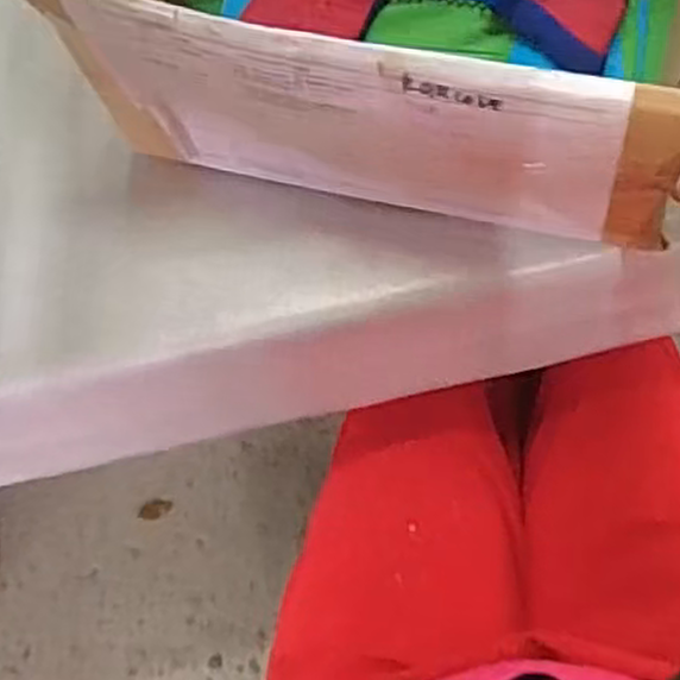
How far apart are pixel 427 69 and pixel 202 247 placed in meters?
0.211

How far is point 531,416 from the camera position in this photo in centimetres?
68.1

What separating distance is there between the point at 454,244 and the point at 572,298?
0.086m

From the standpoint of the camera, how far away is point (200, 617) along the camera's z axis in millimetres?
1207

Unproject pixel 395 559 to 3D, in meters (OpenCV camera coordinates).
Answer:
(0.038, 0.133, 0.606)

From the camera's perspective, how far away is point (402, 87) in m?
0.327

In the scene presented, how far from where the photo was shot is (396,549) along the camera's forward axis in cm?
60.8

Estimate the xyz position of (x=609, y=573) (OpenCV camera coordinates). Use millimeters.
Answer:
(165, 140, 570)

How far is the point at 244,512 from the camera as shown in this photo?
4.132 ft

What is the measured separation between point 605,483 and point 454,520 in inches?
3.95

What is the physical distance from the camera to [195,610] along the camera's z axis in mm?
1209

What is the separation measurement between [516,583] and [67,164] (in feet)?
1.220

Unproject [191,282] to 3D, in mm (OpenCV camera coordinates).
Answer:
(-73, -32, 493)

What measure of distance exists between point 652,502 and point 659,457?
27mm

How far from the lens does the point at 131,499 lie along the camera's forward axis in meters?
1.263

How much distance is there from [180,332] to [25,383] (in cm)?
7.4

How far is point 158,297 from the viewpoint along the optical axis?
493mm

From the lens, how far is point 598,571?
57.4cm
